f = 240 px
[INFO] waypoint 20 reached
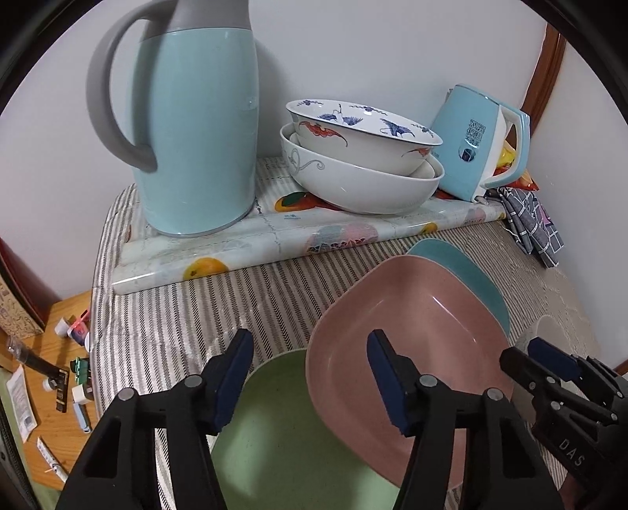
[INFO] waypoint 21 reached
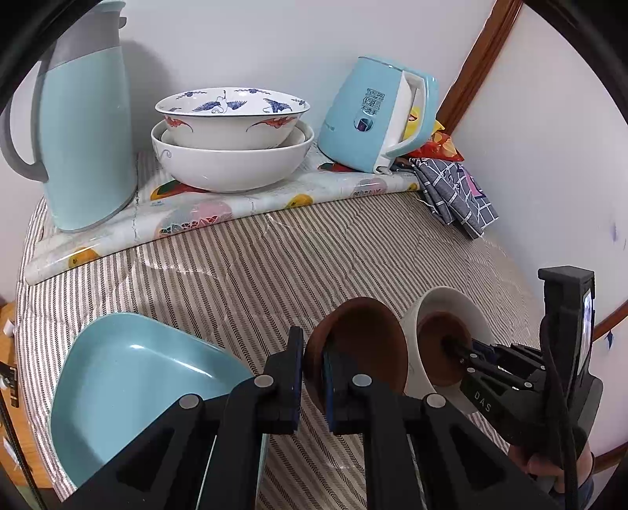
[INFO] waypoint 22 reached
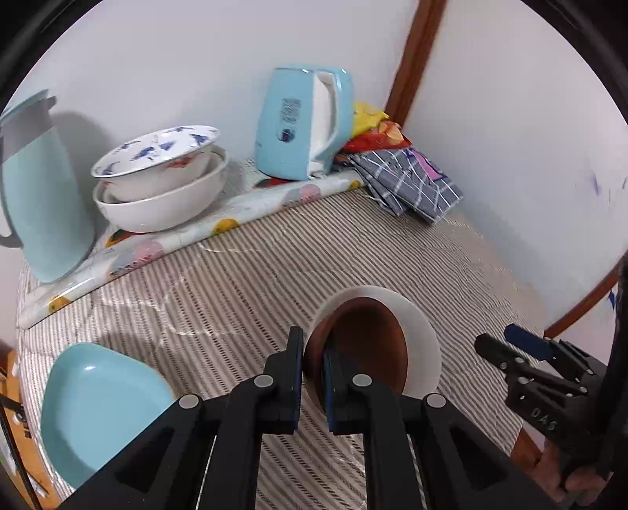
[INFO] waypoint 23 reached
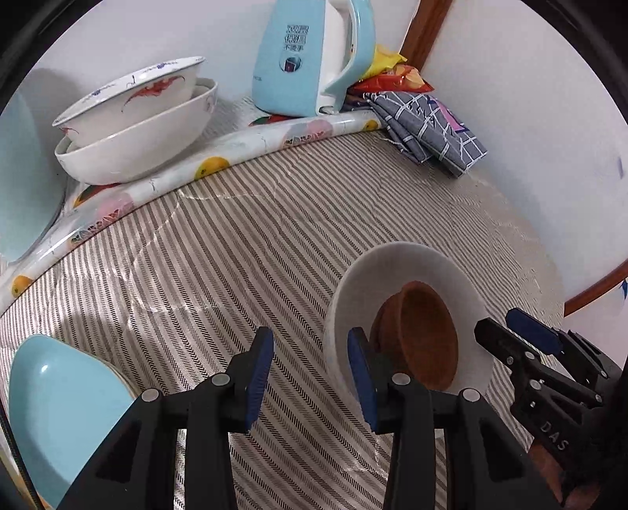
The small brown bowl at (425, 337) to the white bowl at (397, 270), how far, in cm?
Approximately 4.8cm.
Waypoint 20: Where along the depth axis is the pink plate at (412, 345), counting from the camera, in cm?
Approximately 15.1cm.
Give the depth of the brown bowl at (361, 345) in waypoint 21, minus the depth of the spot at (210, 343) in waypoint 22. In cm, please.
-8.1cm.
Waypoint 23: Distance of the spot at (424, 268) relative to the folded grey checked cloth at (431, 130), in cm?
Approximately 26.4cm.
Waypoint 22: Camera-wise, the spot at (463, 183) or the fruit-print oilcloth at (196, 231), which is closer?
The fruit-print oilcloth at (196, 231).
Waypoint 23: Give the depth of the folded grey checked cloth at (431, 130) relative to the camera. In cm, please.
Approximately 28.0cm.
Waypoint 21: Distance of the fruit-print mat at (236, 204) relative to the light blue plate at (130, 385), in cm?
Approximately 19.3cm.
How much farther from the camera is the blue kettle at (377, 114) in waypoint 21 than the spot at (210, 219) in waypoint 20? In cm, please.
9.8cm.
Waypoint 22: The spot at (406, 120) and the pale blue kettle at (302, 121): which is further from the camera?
The spot at (406, 120).
